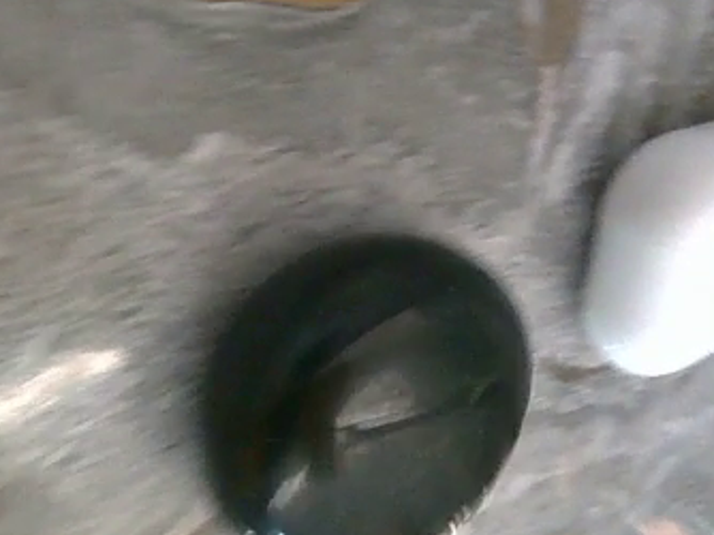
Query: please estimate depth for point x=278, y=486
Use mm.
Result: Roughly 97 mm.
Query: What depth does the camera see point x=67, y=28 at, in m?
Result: Around 0.081 m.
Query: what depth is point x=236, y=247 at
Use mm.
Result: Close to 104 mm.
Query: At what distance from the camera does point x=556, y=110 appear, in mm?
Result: It's 135 mm away.
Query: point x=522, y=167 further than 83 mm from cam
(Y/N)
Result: Y
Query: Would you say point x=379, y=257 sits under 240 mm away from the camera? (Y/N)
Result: Y
